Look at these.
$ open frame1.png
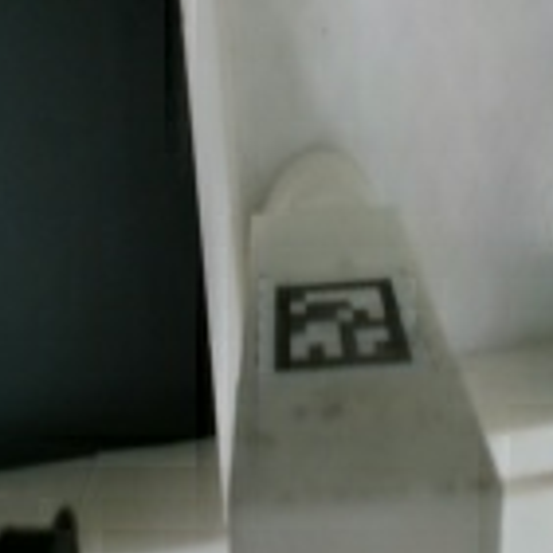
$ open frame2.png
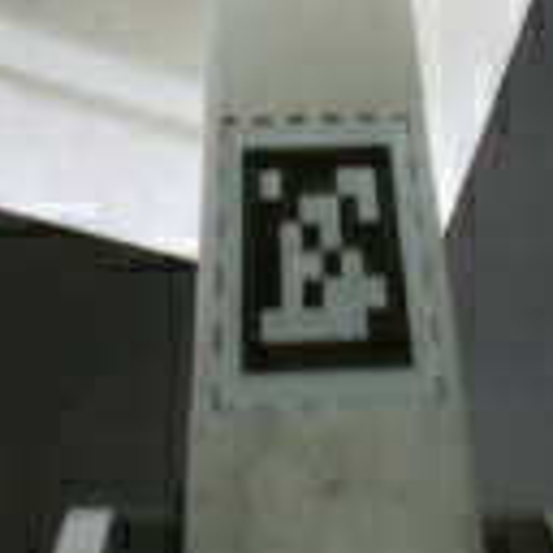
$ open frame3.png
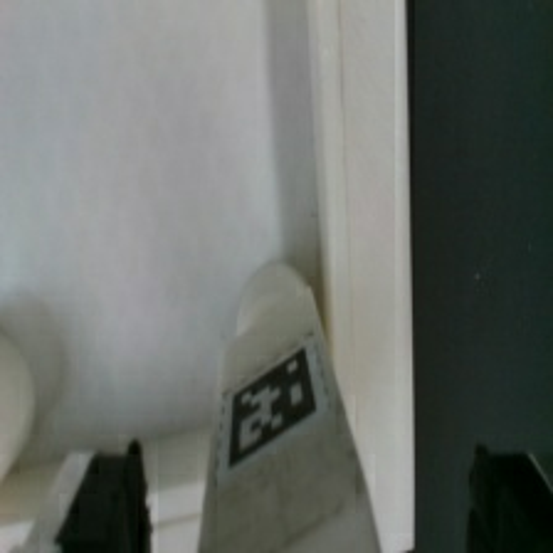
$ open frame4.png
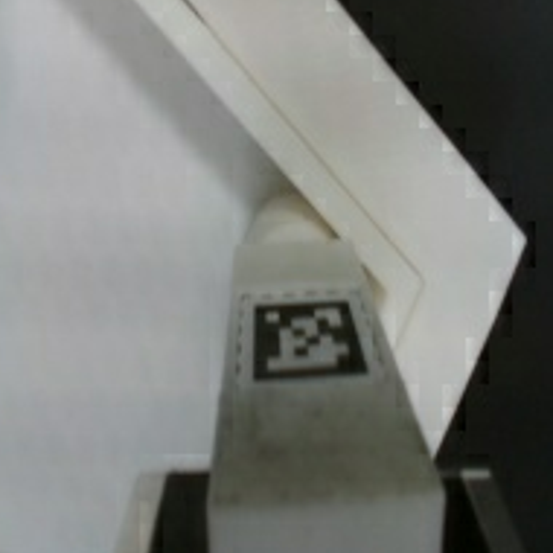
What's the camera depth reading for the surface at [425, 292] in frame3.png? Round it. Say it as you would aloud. sixteen centimetres
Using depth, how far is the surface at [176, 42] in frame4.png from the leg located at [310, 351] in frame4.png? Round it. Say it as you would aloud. six centimetres
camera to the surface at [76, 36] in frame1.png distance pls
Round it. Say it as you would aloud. fifteen centimetres
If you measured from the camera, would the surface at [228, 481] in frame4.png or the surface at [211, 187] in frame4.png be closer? the surface at [228, 481] in frame4.png
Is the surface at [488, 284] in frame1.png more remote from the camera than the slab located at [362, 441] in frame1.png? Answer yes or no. yes
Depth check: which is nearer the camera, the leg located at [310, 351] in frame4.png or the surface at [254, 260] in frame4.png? the leg located at [310, 351] in frame4.png
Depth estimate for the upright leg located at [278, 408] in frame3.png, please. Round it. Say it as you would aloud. nine centimetres
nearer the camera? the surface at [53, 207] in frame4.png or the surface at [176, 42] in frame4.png the surface at [176, 42] in frame4.png
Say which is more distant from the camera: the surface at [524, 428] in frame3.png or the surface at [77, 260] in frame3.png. the surface at [524, 428] in frame3.png
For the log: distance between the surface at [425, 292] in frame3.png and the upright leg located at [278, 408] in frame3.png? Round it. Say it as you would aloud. nine centimetres
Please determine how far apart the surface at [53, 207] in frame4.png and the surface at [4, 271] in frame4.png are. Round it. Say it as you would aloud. two centimetres
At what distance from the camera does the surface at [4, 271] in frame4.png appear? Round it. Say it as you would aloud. fifteen centimetres
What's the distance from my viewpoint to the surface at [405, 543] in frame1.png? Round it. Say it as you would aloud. seven centimetres
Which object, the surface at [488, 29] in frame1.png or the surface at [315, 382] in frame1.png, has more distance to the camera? the surface at [488, 29] in frame1.png
